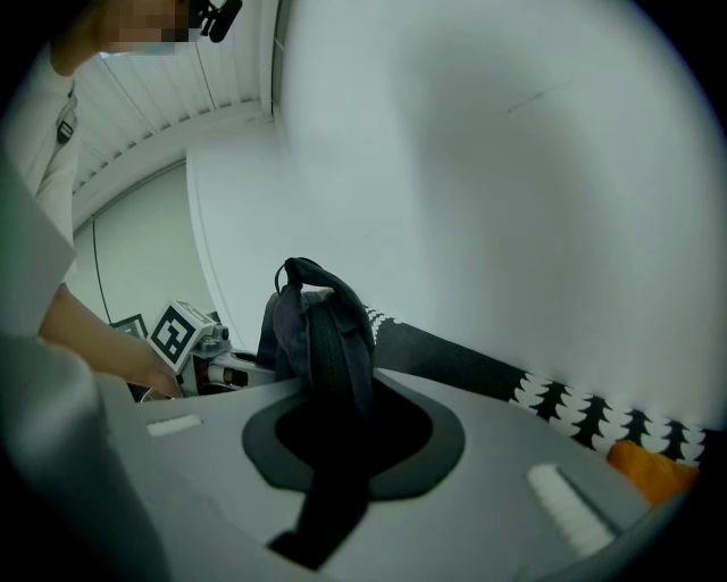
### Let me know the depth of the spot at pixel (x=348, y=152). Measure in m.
0.507 metres.

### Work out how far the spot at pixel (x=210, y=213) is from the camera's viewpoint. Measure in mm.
1430 millimetres.

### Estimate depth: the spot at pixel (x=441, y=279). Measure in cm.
35.3 centimetres.

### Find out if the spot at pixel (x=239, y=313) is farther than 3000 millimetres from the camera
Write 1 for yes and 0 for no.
0

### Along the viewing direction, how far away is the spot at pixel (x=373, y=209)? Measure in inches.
20.0 inches.

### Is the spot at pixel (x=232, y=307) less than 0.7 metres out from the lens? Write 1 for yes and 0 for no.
0

